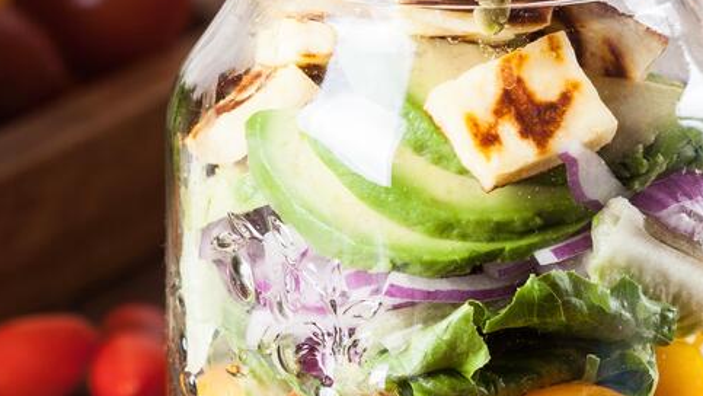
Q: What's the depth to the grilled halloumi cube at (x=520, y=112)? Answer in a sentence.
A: Looking through the camera, the grilled halloumi cube at (x=520, y=112) is about 531 mm away.
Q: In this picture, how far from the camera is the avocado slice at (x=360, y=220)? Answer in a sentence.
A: The camera sees the avocado slice at (x=360, y=220) at a depth of 543 mm.
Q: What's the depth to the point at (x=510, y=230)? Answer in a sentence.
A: Looking through the camera, the point at (x=510, y=230) is about 533 mm away.
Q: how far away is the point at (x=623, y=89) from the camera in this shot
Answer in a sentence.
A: The picture puts the point at (x=623, y=89) at a depth of 551 mm.
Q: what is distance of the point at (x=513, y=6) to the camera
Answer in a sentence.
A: From the lens, the point at (x=513, y=6) is about 550 mm away.
